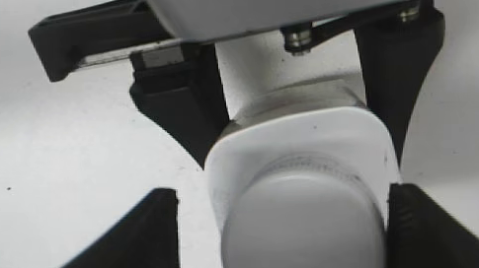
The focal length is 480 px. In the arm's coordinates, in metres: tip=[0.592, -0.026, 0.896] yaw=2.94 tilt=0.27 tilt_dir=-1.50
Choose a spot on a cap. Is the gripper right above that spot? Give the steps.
Cap: at (299, 264)
Spot straight below the gripper: (283, 223)
Gap right in the image ≈ 0.004 m
Gap up in the image ≈ -0.005 m
Image right, in the arm's axes = (cos(yaw), sin(yaw)) = (cos(2.94), sin(2.94)) = (-0.980, 0.200)
Image up, in the arm's axes = (-sin(yaw), cos(yaw)) = (-0.200, -0.980)
Move = gap right × image right + gap up × image up = 0.004 × (-0.980, 0.200) + (-0.005) × (-0.200, -0.980) = (-0.003, 0.006) m
Goal = tip + move = (0.592, -0.026) + (-0.003, 0.006) = (0.589, -0.020) m
Length of the move = √((-0.003)² + 0.006²) = 0.007 m
Lined up (within 0.02 m)? 0.007 < 0.02, so yes
